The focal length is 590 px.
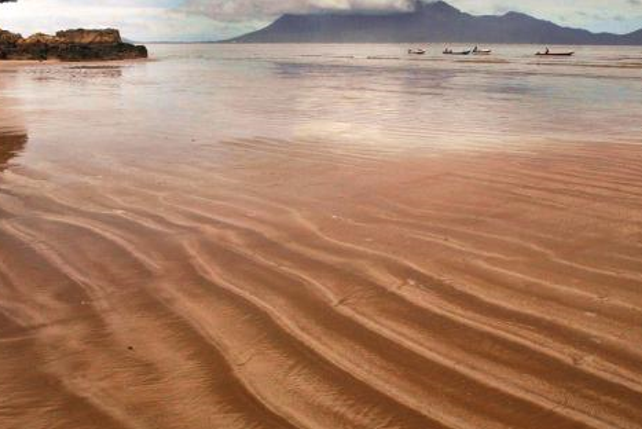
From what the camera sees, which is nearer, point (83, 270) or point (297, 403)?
point (297, 403)

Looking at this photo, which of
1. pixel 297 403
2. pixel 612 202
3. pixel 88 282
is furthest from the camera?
pixel 612 202

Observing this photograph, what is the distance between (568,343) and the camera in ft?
8.40

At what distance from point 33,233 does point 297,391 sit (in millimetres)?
2618

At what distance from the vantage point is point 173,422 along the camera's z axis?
6.53 feet

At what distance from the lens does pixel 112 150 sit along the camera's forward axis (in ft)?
23.3

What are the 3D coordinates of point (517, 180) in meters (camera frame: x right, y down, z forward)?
(1.88, -0.33, 5.68)

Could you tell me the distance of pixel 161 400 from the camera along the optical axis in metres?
2.12

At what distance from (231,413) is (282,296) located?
3.36 ft

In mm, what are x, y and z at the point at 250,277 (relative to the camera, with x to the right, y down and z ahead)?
(-392, 345, 3292)

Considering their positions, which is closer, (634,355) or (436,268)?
(634,355)

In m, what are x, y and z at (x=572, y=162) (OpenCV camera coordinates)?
(2.80, -0.58, 6.60)

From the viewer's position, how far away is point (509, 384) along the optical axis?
224 cm

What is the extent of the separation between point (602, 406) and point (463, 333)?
2.16 feet

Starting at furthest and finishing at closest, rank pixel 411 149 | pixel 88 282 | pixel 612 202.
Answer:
pixel 411 149, pixel 612 202, pixel 88 282

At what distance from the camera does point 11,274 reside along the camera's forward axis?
3.25 m

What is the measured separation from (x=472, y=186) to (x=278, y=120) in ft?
17.5

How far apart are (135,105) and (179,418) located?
11606 millimetres

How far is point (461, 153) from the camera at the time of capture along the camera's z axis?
714 centimetres

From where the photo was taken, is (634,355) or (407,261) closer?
(634,355)

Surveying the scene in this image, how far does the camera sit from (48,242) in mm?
3775

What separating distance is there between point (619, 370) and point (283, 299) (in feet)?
4.96

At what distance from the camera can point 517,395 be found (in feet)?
7.11
